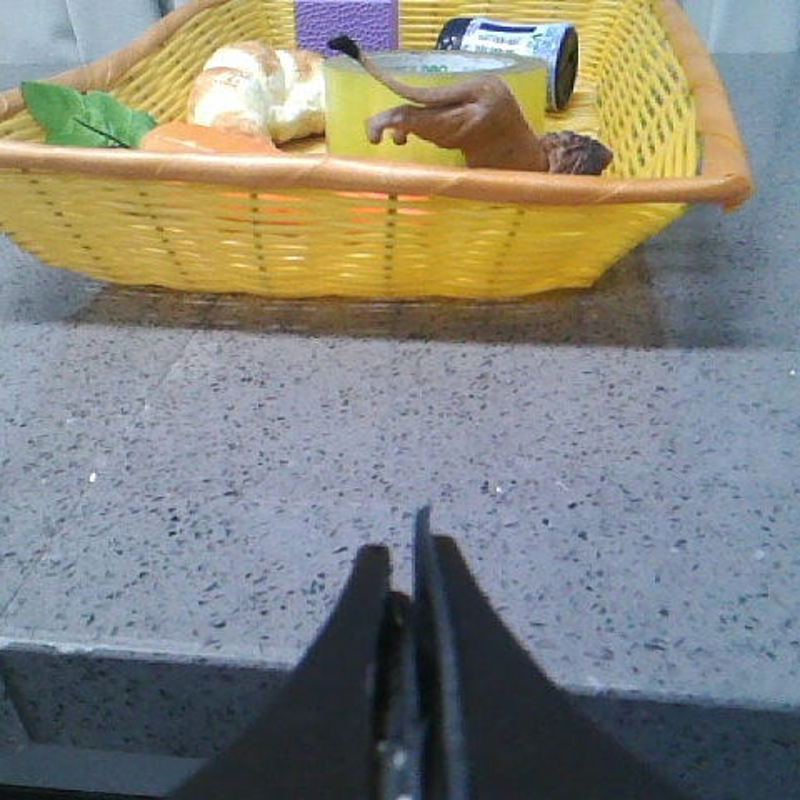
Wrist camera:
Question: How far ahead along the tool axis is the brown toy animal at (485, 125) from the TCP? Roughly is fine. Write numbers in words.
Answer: twenty-three centimetres

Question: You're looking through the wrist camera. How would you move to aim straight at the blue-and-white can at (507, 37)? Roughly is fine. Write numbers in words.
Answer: six centimetres right, nine centimetres up

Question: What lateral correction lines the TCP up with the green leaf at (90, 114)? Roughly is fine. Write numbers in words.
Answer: fourteen centimetres left

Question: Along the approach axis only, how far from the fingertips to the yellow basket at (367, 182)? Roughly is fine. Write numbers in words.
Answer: sixteen centimetres

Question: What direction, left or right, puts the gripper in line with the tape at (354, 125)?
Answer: left

